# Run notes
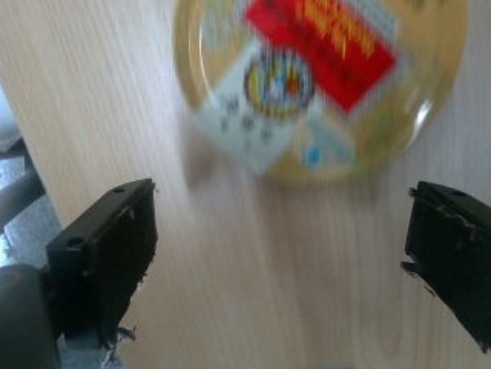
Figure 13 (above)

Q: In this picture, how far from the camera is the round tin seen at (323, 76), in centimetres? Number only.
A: 8.2
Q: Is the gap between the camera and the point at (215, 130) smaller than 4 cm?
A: No
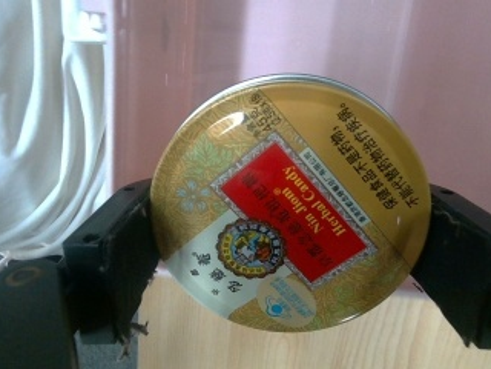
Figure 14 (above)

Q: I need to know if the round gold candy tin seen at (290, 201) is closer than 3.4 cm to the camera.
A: No
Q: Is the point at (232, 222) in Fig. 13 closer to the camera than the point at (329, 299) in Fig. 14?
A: No
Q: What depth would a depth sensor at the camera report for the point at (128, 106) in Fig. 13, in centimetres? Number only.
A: 11.7
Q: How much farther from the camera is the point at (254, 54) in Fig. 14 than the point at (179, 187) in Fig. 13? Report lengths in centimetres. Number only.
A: 10.8
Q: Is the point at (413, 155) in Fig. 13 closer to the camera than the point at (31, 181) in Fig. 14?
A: Yes
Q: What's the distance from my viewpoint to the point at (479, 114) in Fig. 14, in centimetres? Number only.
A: 24.0
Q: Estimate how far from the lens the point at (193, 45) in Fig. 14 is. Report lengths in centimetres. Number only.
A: 23.3
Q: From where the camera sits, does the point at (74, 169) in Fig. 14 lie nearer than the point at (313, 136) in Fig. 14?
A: No
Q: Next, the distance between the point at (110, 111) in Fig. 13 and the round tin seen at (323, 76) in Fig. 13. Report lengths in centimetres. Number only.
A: 7.6
